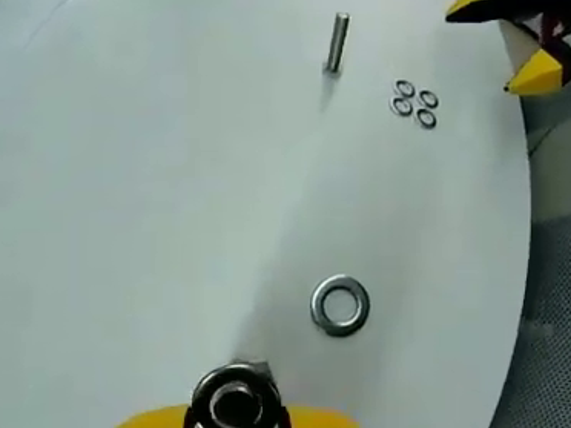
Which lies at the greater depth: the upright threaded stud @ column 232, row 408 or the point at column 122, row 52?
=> point at column 122, row 52
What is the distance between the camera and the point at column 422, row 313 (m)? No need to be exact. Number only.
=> 0.19
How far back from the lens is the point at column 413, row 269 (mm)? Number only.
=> 200
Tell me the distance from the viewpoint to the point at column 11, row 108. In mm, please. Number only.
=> 236
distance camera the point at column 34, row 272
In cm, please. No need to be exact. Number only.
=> 18
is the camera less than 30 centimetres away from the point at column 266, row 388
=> yep
